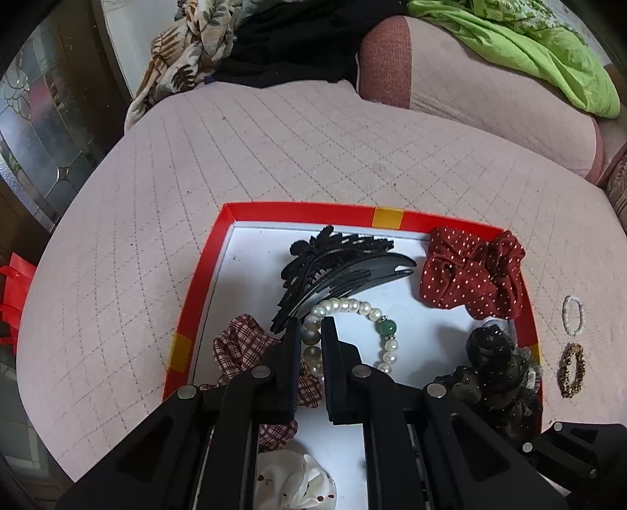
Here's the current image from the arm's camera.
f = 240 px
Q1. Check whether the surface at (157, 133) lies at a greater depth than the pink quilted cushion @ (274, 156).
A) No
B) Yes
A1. B

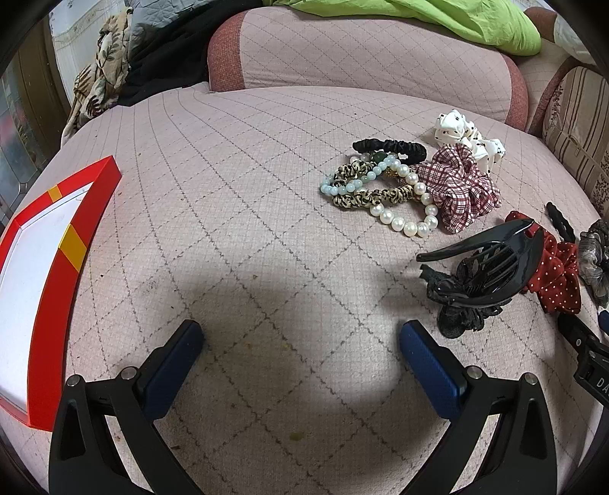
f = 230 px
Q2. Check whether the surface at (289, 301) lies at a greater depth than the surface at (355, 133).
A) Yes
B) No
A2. B

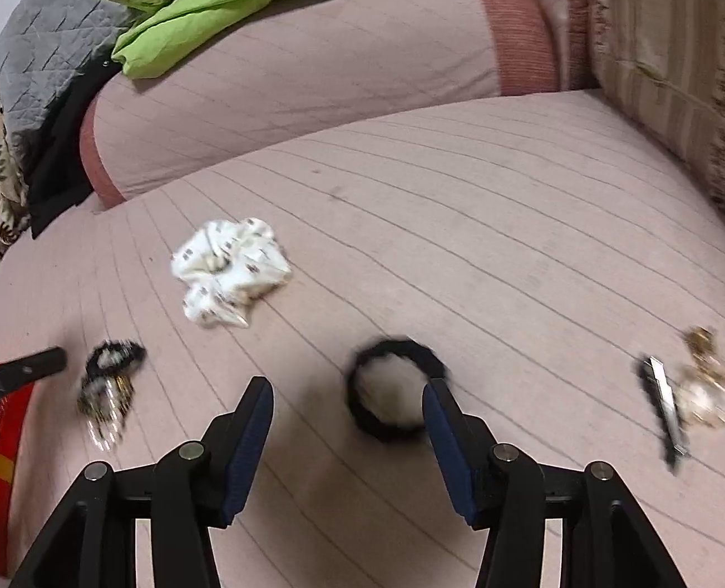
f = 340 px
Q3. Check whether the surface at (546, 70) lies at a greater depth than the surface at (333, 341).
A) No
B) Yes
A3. B

